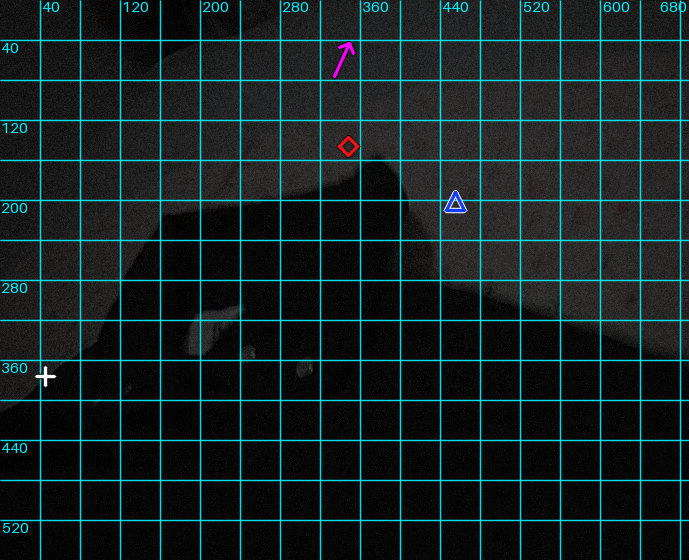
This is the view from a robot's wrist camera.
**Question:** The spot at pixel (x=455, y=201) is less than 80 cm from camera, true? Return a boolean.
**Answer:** True

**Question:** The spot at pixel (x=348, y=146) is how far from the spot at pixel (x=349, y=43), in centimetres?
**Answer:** 41.1

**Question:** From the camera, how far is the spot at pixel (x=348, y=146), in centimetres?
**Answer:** 53.5

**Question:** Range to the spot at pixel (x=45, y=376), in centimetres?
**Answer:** 51.0

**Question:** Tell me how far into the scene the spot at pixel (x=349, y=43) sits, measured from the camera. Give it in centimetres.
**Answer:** 86.1

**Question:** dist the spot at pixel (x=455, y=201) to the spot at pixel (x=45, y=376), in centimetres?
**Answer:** 41.0

